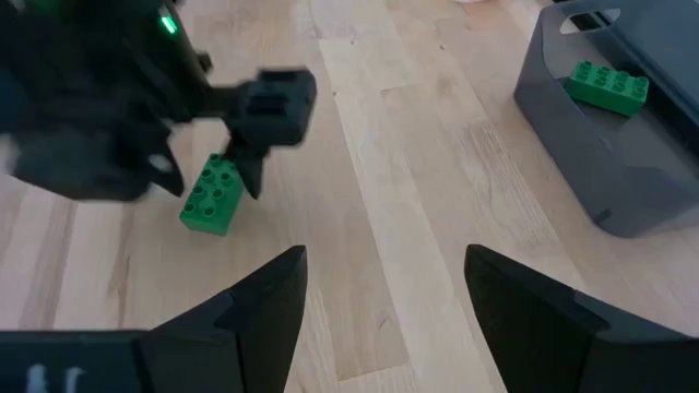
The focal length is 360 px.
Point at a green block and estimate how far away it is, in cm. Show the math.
Pixel: (216, 191)
Edges: (194, 187), (235, 207)
Apparent size = sqrt((235 - 194)^2 + (207 - 187)^2) = 46 px
True size ≈ 3.2 cm
Distance from the camera = focal length * true size / apparent size = 360 * 3.2 / 46 = 25.0 cm
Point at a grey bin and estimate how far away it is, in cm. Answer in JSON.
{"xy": [631, 186], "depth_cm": 23.2}
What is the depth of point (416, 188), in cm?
29.6
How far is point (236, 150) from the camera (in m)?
0.213
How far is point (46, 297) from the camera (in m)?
0.250
